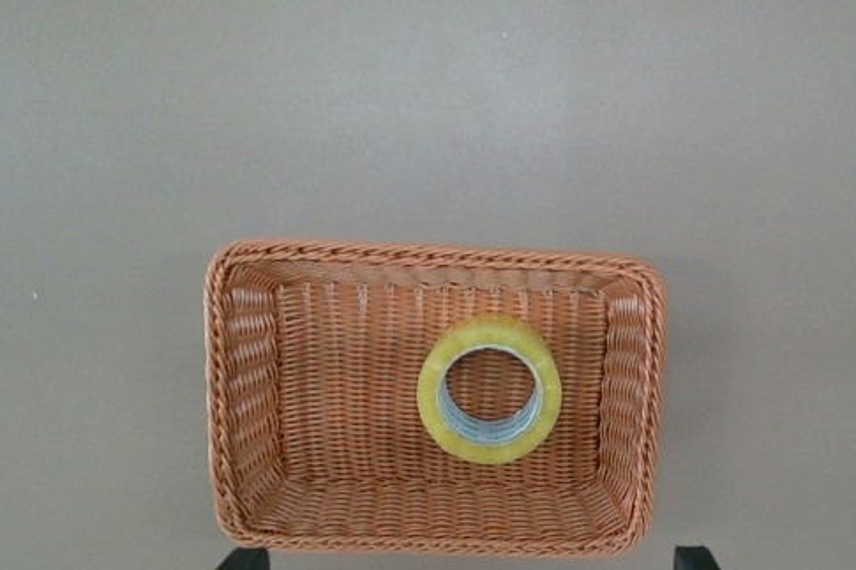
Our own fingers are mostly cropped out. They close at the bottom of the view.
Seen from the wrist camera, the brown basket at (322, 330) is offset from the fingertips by 6.0 inches left.
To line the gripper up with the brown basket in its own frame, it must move 0.2 inches up.
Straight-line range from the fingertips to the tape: 15.0 inches.
